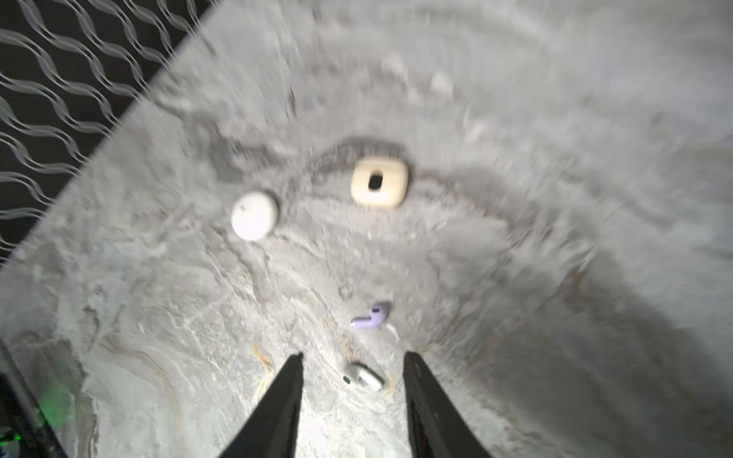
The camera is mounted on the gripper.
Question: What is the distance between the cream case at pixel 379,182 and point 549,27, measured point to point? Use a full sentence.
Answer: A straight line from the cream case at pixel 379,182 to point 549,27 would be 25.4 cm long.

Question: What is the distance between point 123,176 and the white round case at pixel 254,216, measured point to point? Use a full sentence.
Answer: A straight line from point 123,176 to the white round case at pixel 254,216 would be 25.9 cm long.

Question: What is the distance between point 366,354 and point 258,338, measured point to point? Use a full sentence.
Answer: A straight line from point 366,354 to point 258,338 would be 10.1 cm long.

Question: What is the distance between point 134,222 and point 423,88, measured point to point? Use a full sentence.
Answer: A straight line from point 134,222 to point 423,88 would be 38.9 cm long.

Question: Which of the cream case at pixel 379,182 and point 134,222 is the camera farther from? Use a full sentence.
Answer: Comparing the cream case at pixel 379,182 with point 134,222, the object at greater depth is point 134,222.

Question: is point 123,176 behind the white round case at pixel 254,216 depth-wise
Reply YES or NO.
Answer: YES

